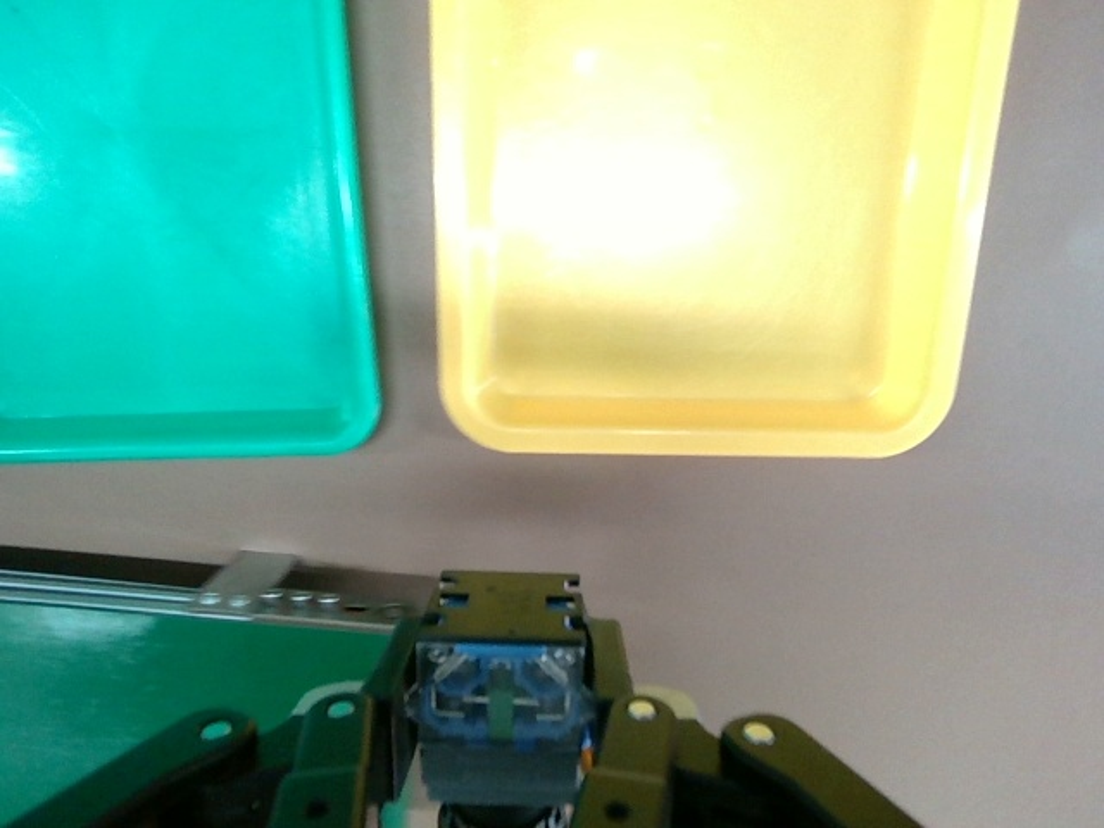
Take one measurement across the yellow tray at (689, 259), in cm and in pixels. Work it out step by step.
Actual size ≈ 26.9 cm
Opposite edges: (437, 229), (980, 229)
Size in pixels = 980 - 437 = 543 px
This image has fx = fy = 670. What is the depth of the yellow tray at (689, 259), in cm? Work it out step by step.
Depth = focal length · actual size / size in pixels = 670 · 26.9 / 543 = 33.2 cm
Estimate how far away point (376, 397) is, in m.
0.355
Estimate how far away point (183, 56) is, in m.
0.331
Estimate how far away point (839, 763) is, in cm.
10.3
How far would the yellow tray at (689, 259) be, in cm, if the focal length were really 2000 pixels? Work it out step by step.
Depth = focal length · actual size / size in pixels = 2000 · 26.9 / 543 = 99.1 cm
